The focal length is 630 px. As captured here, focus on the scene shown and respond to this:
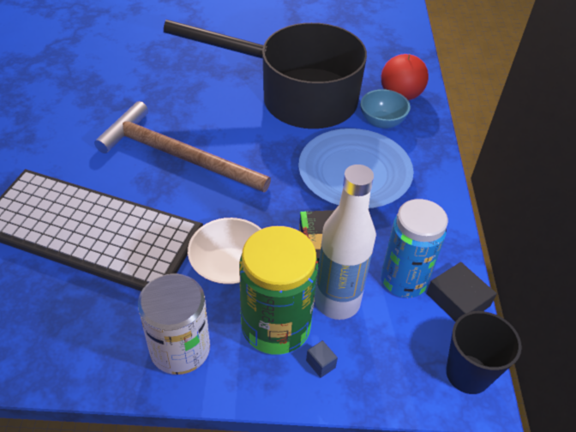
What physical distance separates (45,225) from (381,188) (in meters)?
0.49

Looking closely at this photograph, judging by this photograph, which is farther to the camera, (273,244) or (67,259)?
(67,259)

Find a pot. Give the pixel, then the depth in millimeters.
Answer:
(301,62), 1144 millimeters

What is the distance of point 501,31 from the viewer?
8.530ft

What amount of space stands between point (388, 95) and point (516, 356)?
52.4 cm

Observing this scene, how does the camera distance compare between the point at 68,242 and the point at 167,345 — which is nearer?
the point at 167,345

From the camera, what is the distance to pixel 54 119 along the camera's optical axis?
1047 millimetres

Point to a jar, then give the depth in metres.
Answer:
(277,289), 0.670 metres

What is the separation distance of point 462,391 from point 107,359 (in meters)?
0.42

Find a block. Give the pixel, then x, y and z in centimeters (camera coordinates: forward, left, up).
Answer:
(321, 358), at (74.2, -3.9, -16.7)

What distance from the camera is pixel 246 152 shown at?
1.01 metres

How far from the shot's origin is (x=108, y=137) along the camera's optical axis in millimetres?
986

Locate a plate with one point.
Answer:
(351, 149)

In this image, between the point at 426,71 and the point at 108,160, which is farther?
the point at 426,71

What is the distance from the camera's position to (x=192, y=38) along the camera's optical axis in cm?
103.4

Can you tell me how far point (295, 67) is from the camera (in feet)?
3.77

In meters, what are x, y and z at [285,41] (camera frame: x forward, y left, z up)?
(1.097, 0.005, 0.302)

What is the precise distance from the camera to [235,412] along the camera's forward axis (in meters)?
0.72

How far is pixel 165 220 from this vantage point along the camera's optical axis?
2.910ft

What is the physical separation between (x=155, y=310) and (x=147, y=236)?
0.681 ft

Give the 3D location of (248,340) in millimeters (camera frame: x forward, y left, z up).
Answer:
(775, 49, -153)
